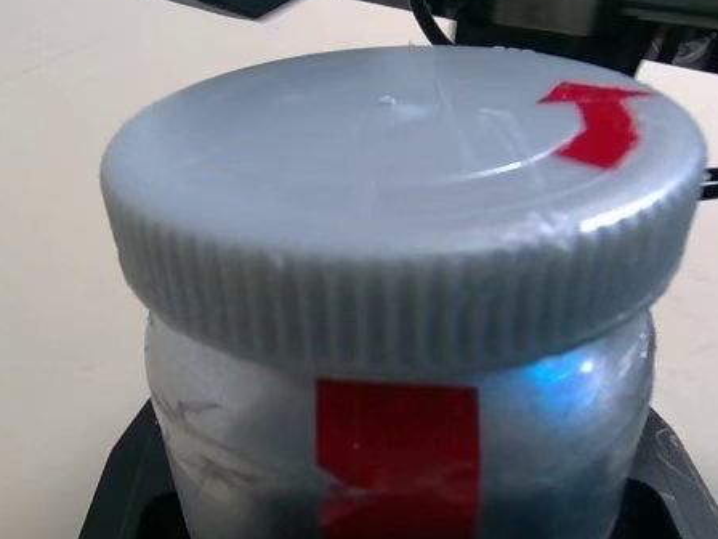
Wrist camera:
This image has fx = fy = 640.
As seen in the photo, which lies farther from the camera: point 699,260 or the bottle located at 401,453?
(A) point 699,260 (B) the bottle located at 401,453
A
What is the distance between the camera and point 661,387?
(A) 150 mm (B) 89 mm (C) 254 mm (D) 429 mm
C
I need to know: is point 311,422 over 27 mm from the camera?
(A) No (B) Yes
B
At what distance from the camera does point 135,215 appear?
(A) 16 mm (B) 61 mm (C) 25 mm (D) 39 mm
B
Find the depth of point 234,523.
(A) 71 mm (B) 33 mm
A
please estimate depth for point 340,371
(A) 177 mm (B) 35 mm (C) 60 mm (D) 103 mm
C
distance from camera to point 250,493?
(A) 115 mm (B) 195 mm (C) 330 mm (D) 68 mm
D
